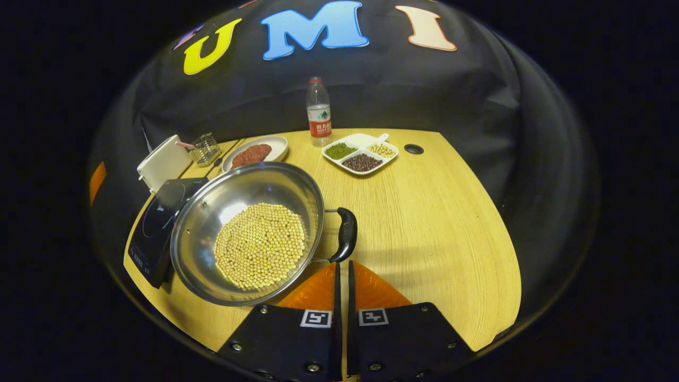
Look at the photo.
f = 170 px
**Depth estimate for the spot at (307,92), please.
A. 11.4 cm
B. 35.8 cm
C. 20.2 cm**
B.

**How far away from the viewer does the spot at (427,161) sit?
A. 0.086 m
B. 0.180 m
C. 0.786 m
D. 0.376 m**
D.

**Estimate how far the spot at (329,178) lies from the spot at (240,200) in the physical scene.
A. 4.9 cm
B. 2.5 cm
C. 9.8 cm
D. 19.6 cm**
D.

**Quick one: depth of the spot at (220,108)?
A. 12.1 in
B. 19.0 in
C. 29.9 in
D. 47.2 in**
B.

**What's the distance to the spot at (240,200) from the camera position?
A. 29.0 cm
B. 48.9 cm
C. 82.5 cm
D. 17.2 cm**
A.

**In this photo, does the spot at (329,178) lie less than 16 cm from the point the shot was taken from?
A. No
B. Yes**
A.

